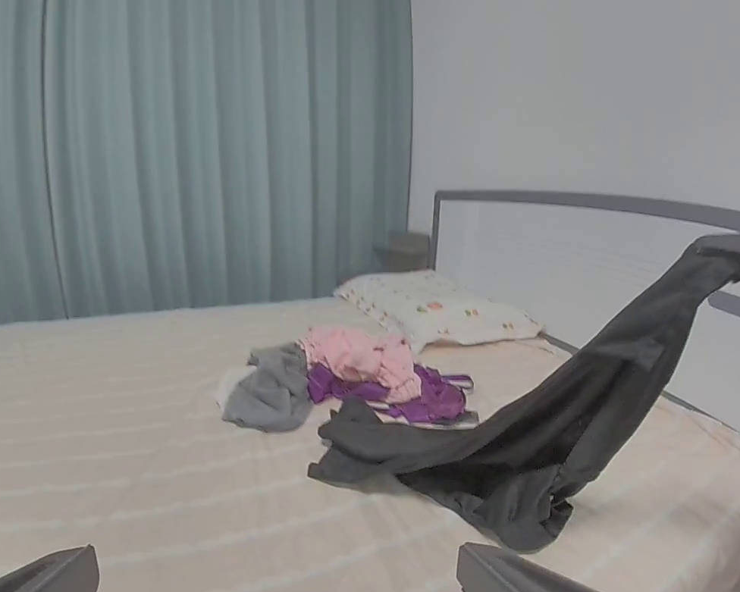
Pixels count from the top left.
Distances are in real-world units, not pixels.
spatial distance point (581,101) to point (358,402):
106 cm.
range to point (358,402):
68 cm.
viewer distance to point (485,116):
147 cm.
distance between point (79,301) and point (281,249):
98 cm.
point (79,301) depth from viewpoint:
148 cm.
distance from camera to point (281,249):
184 cm.
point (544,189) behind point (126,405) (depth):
58 cm.
